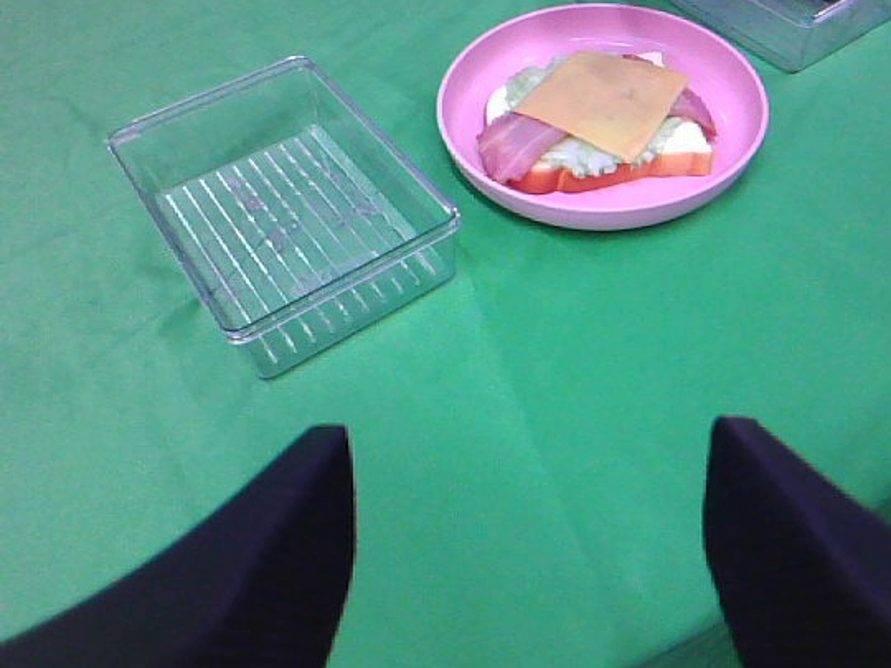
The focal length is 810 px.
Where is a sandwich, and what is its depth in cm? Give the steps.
Position in the image: (591, 119)
Endpoints: (479, 135), (703, 105)
Apparent span = sqrt((703 - 479)^2 + (135 - 105)^2) = 226 px
Physical span ≈ 14.5 cm
Depth = focal length * physical span / apparent span = 810 * 14.5 / 226 = 52.0 cm
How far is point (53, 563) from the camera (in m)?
0.369
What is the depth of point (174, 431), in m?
0.411
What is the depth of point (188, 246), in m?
0.492
